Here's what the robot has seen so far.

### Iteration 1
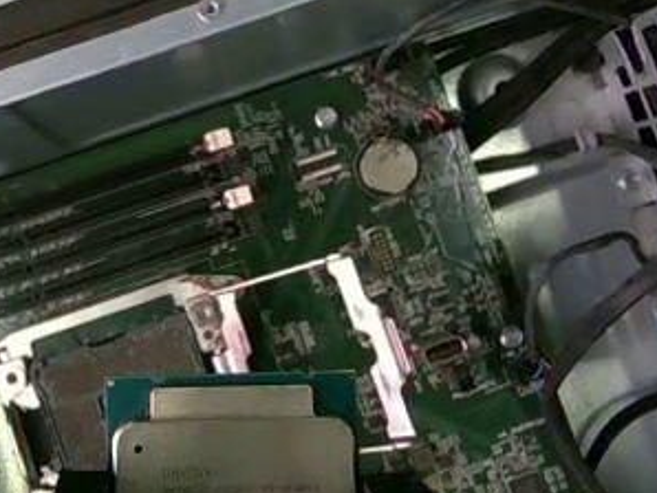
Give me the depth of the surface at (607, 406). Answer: about 13 inches

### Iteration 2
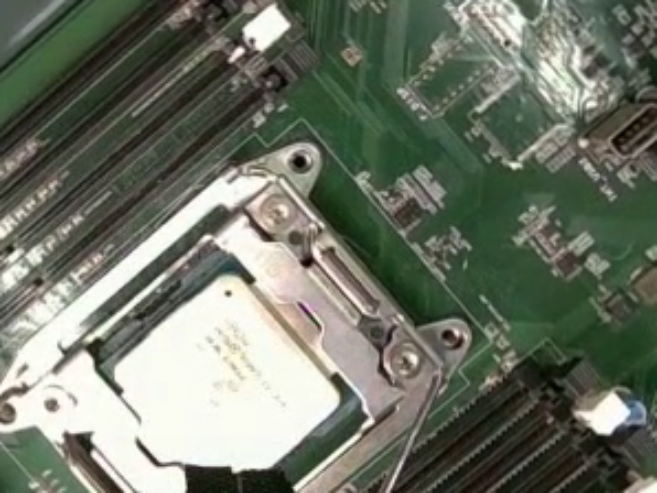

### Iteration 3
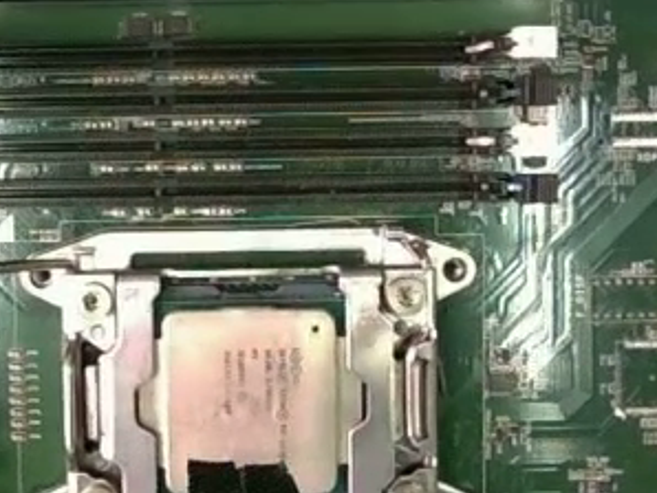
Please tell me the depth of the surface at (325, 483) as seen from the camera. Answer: about 8 inches
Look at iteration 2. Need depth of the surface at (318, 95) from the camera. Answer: about 8 inches

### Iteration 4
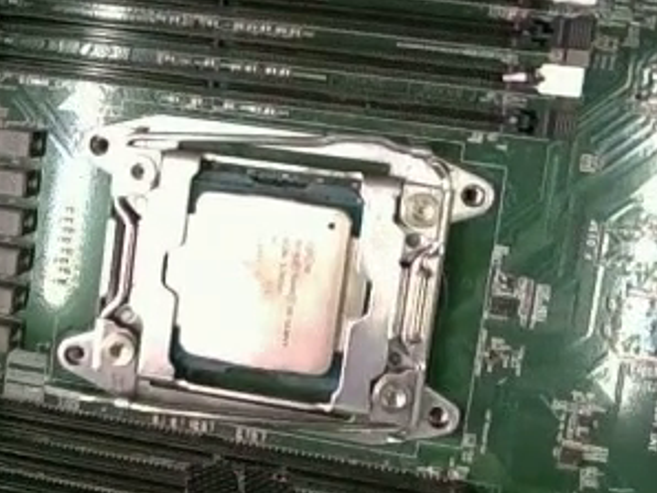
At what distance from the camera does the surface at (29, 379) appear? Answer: about 9 inches
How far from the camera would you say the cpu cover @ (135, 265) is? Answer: about 9 inches
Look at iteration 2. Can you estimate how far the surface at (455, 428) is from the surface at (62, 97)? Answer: about 5 inches
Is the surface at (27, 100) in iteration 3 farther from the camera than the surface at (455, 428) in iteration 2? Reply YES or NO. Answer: NO
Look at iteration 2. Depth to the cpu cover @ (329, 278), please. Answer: about 8 inches
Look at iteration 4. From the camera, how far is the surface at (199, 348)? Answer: about 9 inches
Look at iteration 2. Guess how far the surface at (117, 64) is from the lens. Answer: about 8 inches
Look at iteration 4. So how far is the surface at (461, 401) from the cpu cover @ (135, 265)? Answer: about 3 inches
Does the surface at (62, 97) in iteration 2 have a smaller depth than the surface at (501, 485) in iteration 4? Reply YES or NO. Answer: YES
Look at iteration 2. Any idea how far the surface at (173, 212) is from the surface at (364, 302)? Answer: about 2 inches
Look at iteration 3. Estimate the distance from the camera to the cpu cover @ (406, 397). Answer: about 8 inches
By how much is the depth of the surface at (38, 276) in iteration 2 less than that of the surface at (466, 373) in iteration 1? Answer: 5 inches
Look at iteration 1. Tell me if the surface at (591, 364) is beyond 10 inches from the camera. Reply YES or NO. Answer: YES
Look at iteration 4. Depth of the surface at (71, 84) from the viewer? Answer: about 9 inches
